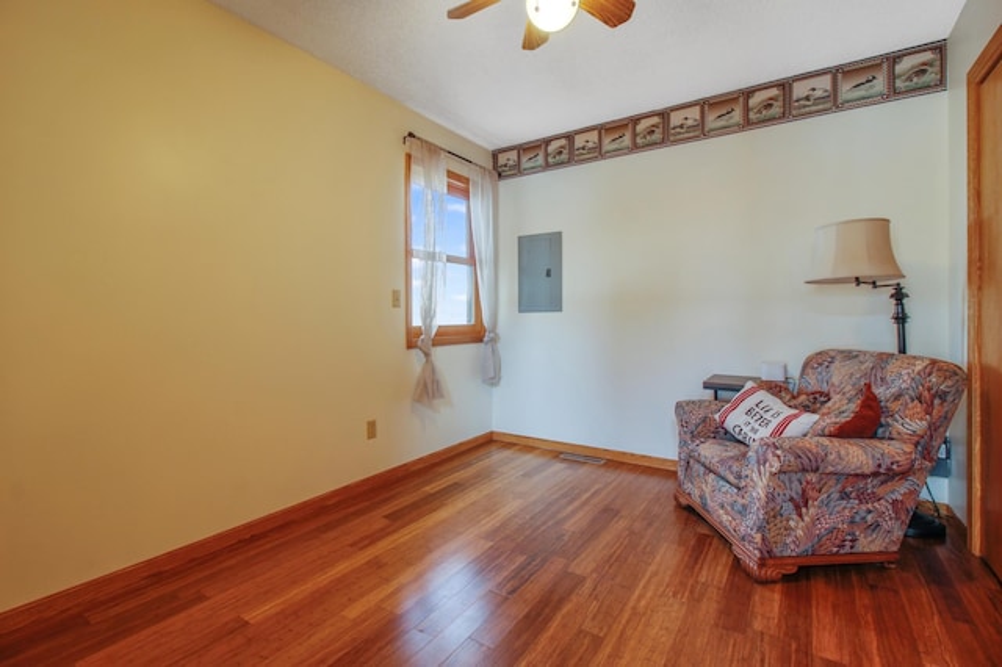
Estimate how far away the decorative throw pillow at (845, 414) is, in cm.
191.8
